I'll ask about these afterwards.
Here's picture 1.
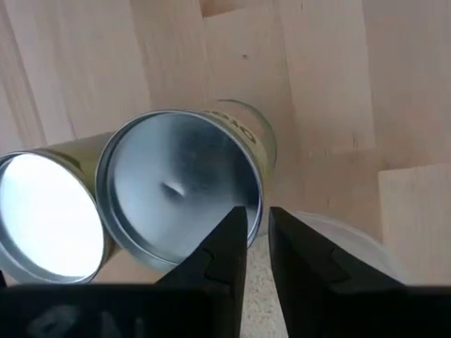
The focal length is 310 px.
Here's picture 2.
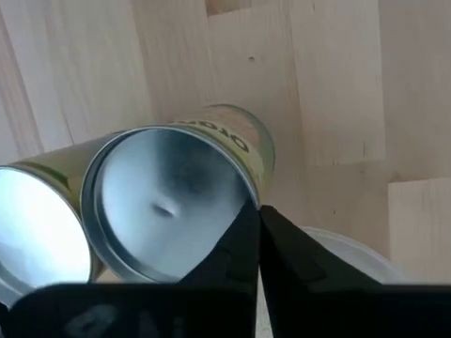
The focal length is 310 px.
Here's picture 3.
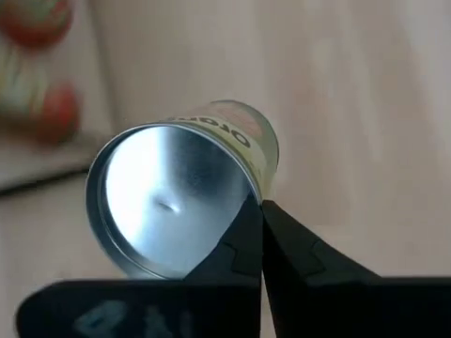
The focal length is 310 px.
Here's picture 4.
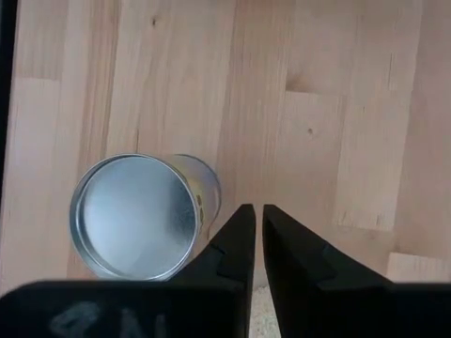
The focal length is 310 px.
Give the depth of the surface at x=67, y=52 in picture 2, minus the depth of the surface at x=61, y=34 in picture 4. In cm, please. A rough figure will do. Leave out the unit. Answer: -6
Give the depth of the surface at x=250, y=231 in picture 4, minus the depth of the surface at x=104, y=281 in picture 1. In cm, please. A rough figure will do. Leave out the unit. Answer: -18
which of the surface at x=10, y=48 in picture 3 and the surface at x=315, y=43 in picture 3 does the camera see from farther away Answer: surface at x=315, y=43 in picture 3
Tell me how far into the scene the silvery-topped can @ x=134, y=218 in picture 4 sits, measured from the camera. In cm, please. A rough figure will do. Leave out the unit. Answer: 15
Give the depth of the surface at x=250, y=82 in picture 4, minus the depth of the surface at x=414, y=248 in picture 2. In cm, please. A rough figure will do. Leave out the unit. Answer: 5
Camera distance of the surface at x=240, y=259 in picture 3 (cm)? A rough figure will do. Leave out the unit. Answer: 7
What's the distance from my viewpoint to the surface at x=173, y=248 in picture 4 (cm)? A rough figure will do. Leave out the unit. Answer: 15
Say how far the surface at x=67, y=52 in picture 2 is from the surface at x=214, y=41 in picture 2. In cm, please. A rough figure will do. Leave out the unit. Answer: 10
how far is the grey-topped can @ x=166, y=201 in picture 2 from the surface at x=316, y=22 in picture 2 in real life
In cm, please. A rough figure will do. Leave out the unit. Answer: 13
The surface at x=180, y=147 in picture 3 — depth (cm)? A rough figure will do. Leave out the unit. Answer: 11
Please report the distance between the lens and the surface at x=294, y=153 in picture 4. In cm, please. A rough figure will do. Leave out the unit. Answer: 24
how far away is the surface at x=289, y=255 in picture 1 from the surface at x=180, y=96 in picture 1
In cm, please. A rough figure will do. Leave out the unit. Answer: 15
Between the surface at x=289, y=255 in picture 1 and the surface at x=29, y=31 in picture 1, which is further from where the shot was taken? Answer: surface at x=29, y=31 in picture 1
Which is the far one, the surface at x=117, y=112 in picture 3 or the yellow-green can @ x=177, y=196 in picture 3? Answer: surface at x=117, y=112 in picture 3
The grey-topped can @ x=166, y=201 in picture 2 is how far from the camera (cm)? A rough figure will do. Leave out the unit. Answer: 11
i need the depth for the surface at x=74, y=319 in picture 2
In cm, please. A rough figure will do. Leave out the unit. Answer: 3
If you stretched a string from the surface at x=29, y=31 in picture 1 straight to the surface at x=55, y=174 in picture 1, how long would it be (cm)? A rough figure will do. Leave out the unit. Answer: 15
